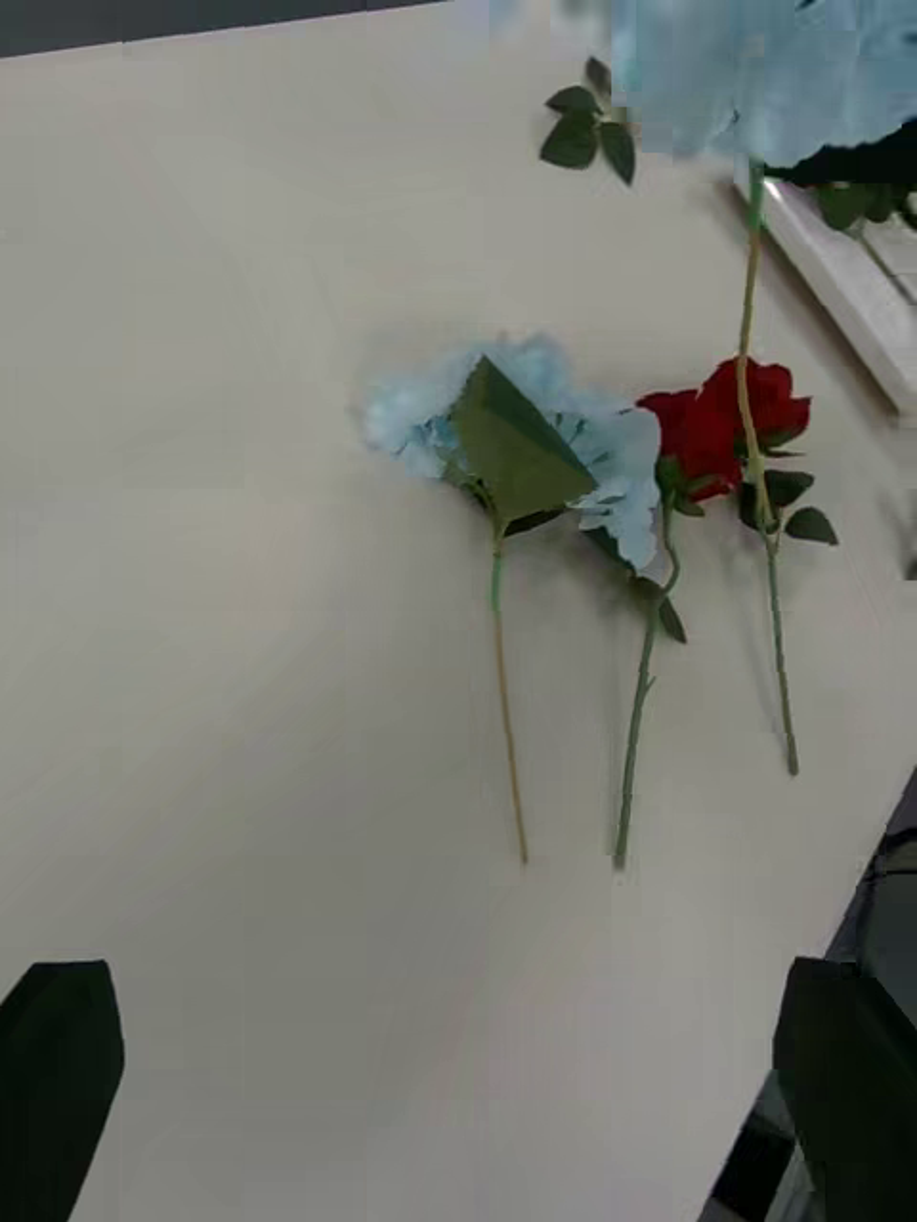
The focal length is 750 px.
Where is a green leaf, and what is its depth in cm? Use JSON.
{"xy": [810, 524], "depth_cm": 57.3}
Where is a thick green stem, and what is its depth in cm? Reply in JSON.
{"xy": [644, 680], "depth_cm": 49.1}
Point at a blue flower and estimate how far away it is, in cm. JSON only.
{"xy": [621, 451], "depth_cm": 40.1}
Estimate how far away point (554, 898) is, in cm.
42.1
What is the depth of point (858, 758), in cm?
58.8
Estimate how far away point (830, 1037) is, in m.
0.093
